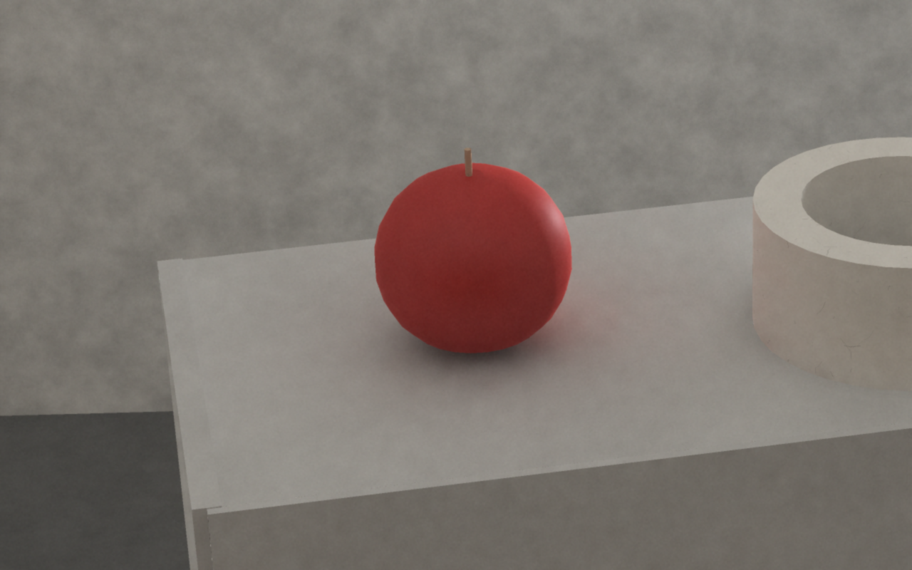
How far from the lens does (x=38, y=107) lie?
11.478 feet

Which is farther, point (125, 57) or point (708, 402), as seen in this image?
point (125, 57)

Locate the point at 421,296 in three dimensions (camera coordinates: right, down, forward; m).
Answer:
(-0.012, 0.004, 0.946)

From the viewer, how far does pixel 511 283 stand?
942 millimetres

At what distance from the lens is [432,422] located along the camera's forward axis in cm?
93.4

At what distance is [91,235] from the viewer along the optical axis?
3.581 metres

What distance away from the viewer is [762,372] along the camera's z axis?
956mm

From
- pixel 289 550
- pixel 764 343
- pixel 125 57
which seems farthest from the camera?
pixel 125 57

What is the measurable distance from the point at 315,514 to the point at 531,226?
5.22 inches

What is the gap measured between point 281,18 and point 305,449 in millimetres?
2548

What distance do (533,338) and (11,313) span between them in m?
2.725

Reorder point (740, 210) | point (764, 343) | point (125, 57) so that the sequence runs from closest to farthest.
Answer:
point (764, 343)
point (740, 210)
point (125, 57)

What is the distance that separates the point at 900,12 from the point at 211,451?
260.0 centimetres

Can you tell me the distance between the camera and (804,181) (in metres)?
0.984

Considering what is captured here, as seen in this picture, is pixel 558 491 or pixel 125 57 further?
pixel 125 57

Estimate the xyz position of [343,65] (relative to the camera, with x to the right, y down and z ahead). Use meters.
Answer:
(-0.145, -0.282, 3.461)

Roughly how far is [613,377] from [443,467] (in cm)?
8.4

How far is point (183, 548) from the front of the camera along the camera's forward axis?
3384 millimetres

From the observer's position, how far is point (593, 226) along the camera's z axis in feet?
3.504

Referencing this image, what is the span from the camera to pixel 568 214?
3.548 meters

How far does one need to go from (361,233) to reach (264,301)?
8.359 ft

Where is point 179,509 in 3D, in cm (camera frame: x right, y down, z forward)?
(-35.7, 29.0, 346.7)
